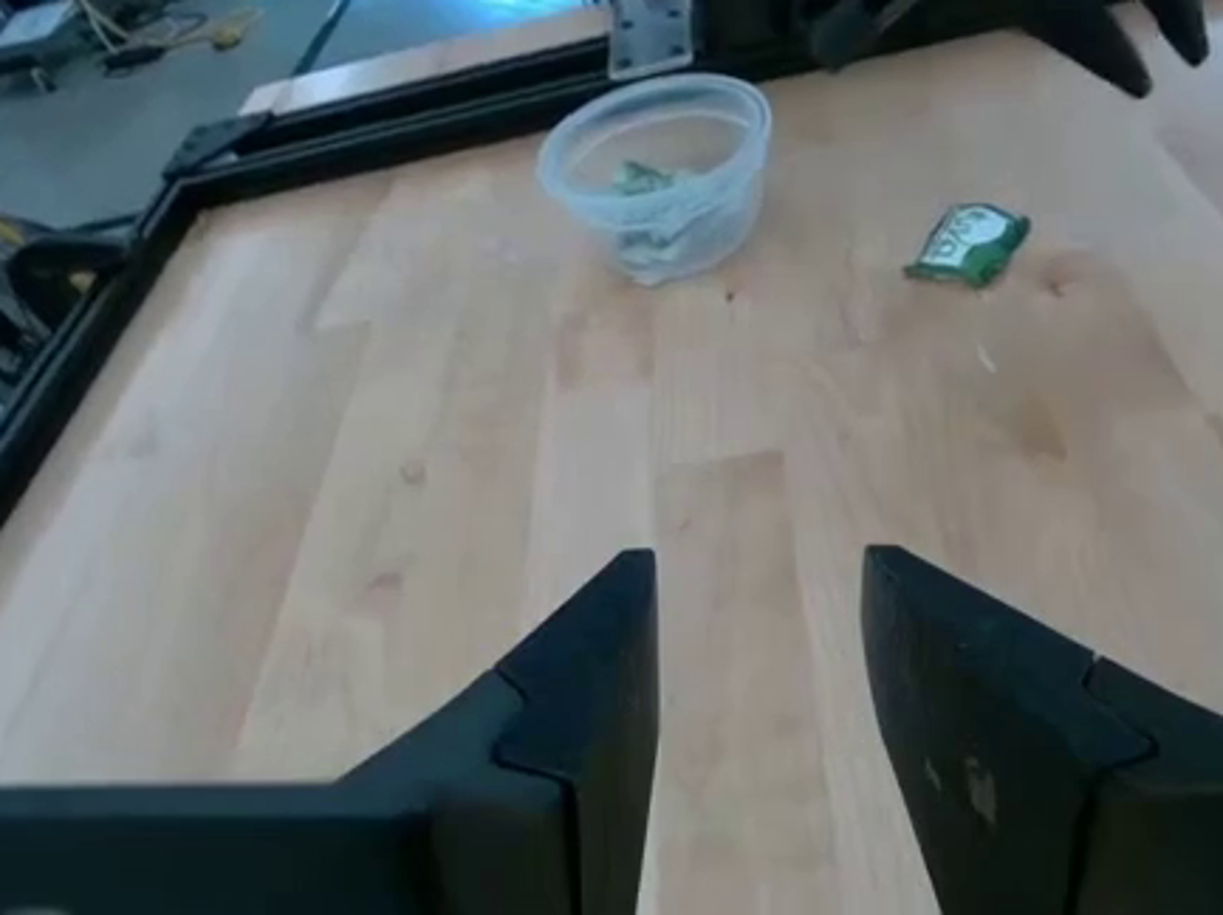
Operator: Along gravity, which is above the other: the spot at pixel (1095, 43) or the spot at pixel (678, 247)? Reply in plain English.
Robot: It's the spot at pixel (1095, 43).
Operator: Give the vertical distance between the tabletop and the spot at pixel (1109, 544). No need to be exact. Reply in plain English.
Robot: Its height is 0cm.
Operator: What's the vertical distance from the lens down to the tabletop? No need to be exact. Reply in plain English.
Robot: The camera is at 25cm.
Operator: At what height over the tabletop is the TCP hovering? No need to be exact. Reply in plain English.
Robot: I'd estimate 16cm.
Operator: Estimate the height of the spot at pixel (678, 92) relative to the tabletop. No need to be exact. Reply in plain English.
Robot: It's 5cm up.
